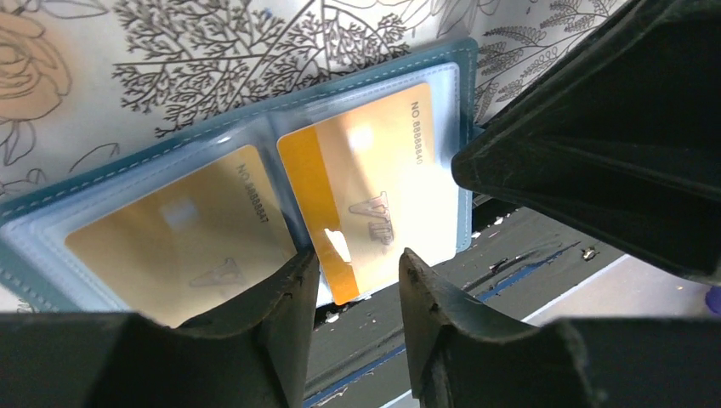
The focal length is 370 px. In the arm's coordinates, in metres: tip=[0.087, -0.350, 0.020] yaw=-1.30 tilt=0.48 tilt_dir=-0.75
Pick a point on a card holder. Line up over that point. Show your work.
Card holder: pixel (46, 275)
Where the gripper would land: (354, 249)
Gap right in the picture ≈ -0.099 m
Gap up in the picture ≈ 0.021 m, ignoring height (the point only appears below the landing spot because of the viewpoint)
Picture right, in the arm's axes = (cos(yaw), sin(yaw)) = (cos(-1.30), sin(-1.30)) = (0.267, -0.964)
Picture up, in the arm's axes = (-sin(yaw), cos(yaw)) = (0.964, 0.267)
Move = gap right * picture right + gap up * picture up = -0.099 * (0.267, -0.964) + 0.021 * (0.964, 0.267) = (-0.006, 0.101) m
Goal = tip + move = (0.087, -0.350) + (-0.006, 0.101) = (0.081, -0.249) m
Length of the move = sqrt((-0.006)^2 + 0.101^2) = 0.101 m
Lined up before the move (within 0.02 m)? 0.101 >= 0.02, so no
